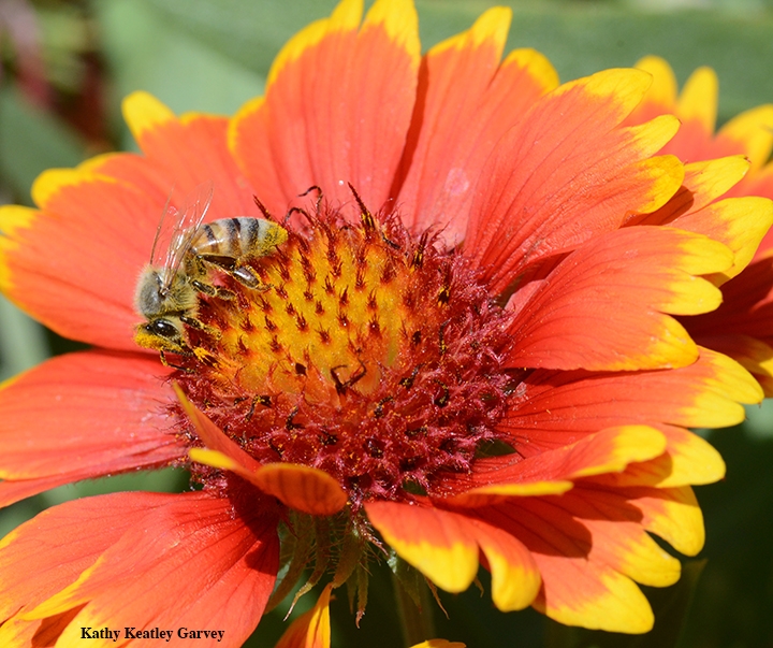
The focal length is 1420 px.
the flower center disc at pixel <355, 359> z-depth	10.3 cm
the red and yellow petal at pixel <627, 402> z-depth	9.2 cm
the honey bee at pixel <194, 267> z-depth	11.1 cm
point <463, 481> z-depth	10.0 cm
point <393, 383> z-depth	10.3 cm
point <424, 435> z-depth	10.1 cm
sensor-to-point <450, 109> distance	11.7 cm
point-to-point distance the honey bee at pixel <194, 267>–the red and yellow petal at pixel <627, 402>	3.7 cm
